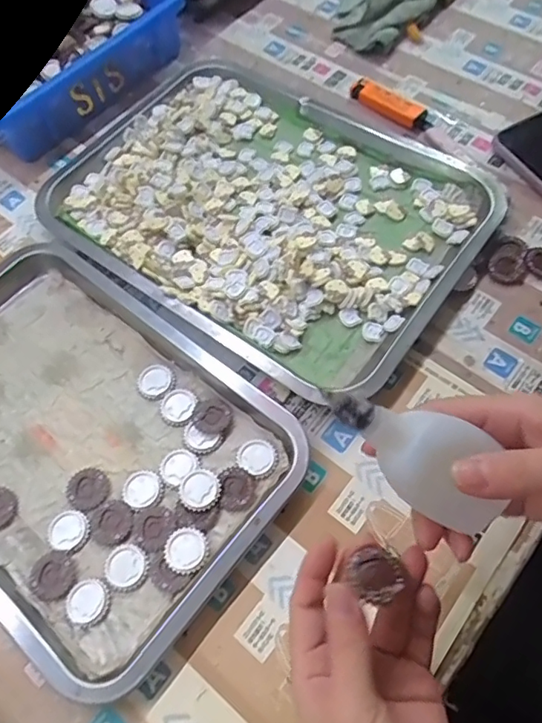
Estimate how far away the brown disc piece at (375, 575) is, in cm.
24.9
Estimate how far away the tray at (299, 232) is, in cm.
46.3
